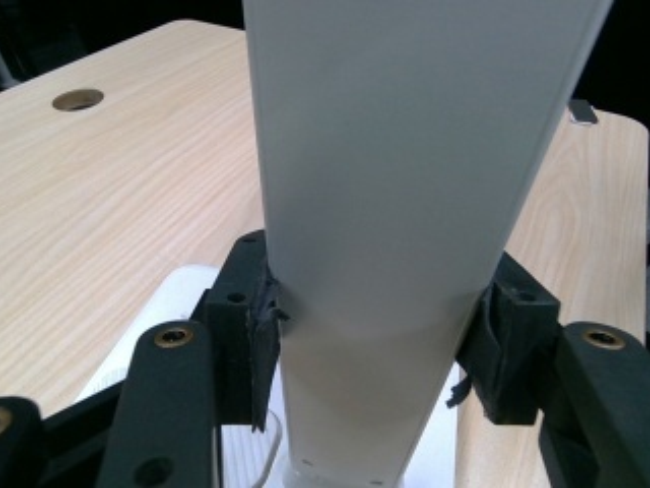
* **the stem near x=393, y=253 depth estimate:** 7.8 centimetres
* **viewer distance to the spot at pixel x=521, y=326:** 7.6 centimetres
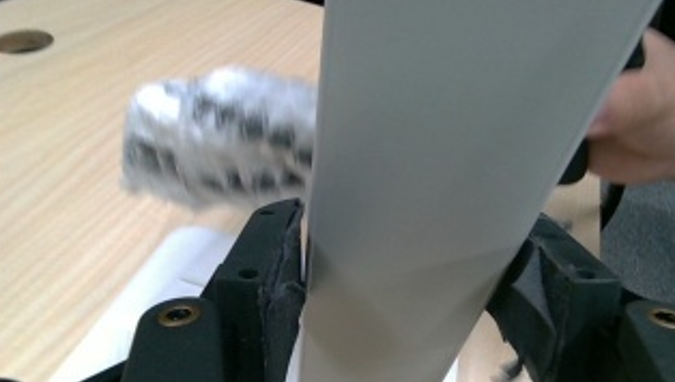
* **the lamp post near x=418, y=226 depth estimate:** 8.0 centimetres
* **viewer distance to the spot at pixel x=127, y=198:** 30.6 centimetres
